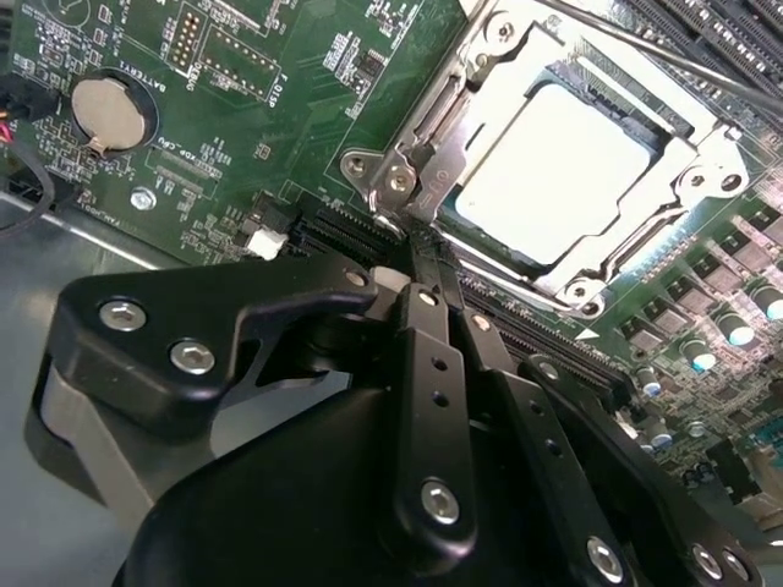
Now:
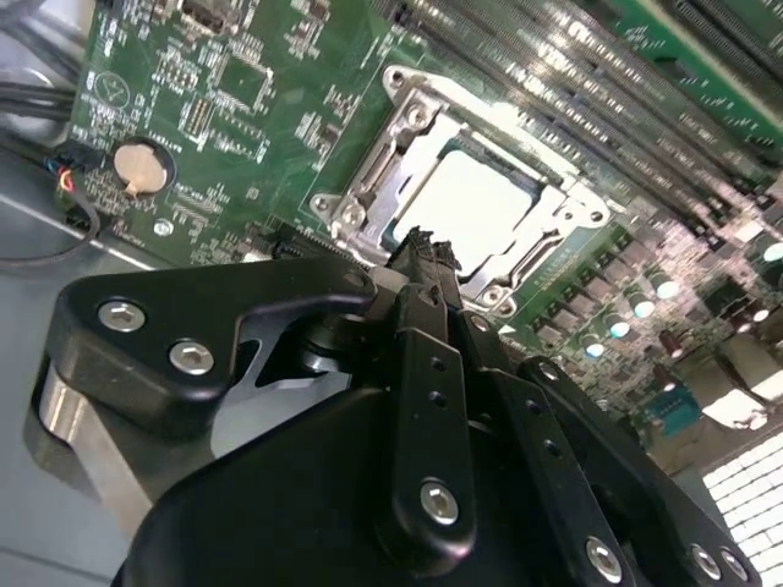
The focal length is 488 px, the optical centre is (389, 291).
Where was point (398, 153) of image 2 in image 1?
[468, 89]
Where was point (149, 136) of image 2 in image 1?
[121, 68]
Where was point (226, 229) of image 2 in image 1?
[227, 201]
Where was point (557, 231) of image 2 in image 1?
[678, 203]
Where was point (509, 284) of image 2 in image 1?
[601, 275]
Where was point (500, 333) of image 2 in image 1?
[578, 339]
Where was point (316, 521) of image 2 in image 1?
on the gripper
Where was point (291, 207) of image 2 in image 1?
[315, 170]
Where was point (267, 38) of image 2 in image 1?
out of view
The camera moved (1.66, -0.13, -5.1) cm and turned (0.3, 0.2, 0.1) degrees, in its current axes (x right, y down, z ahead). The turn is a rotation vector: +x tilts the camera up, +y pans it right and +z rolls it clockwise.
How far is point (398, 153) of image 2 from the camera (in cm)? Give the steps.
Same point in image 1: (468, 89)
Lens distortion: small
Without the rotation = (468, 89) rotated by (-0.3, -0.2, -0.1) degrees = (466, 92)
Parallax in x = 466 - 398 = 68 px
Pixels from centre = 466 - 389 = 77 px
Depth = (focal length × move right - pixels from centre × move ahead) / parallax = (488 × 1.66 - 77 × (-5.1)) / 68 = (810.08 - (-392.7)) / 68 = 1202.78 / 68 = 17.7 cm
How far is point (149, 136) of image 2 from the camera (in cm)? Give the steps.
Same point in image 1: (121, 68)
Lens distortion: small
Without the rotation = (121, 68) rotated by (-0.3, -0.2, -0.1) degrees = (119, 71)
Parallax in y = 71 - 136 = -65 px
Pixels from centre = 71 - 291 = -220 px
Depth = (focal length × move down - pixels from centre × move ahead) / parallax = (488 × (-0.13) - (-220) × (-5.1)) / (-65) = (-63.44 - 1122) / (-65) = -1185.44 / (-65) = 18.2 cm
